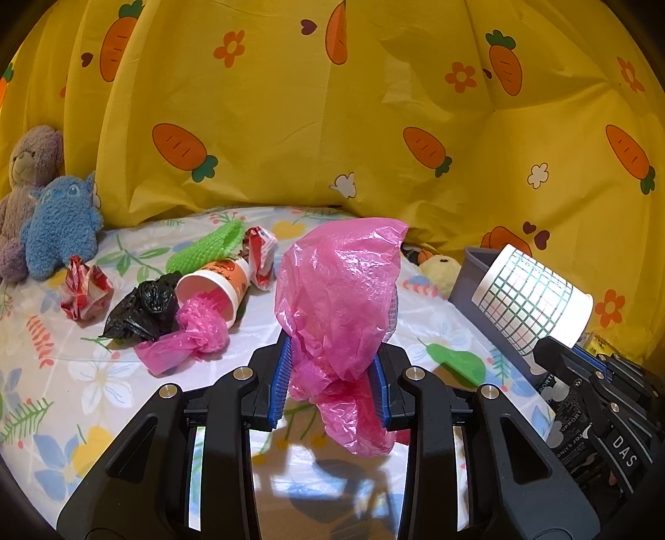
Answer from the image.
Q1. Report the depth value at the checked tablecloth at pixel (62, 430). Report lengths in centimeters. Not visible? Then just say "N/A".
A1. N/A

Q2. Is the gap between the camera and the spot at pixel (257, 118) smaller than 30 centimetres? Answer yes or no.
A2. No.

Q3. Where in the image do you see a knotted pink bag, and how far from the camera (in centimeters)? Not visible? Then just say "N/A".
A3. (195, 332), 19.6 centimetres

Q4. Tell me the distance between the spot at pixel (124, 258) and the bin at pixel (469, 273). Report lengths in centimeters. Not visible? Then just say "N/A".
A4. A straight line from the spot at pixel (124, 258) to the bin at pixel (469, 273) would be 54.4 centimetres long.

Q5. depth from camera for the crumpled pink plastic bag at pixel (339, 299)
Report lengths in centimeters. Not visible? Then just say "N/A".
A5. The scene depth at the crumpled pink plastic bag at pixel (339, 299) is 8.5 centimetres.

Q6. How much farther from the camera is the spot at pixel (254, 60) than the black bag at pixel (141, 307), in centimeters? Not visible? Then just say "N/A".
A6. Depth-wise, the spot at pixel (254, 60) exceeds the black bag at pixel (141, 307) by 12.9 centimetres.

